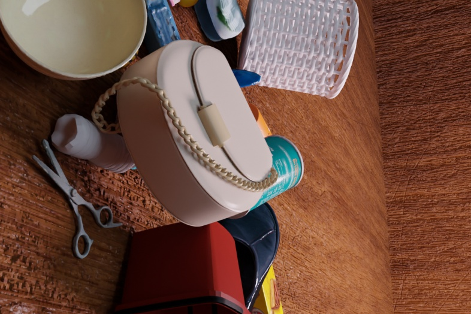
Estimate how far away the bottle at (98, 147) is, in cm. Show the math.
Edge pixels: (51, 135), (135, 167)
Real size ~ 10.4 cm
Size in the image = sqrt((135 - 51)**2 + (167 - 135)**2) = 90 px
Focal length ~ 550 px
Depth = focal length * real size / size in the image = 550 * 10.4 / 90 = 63.6 cm
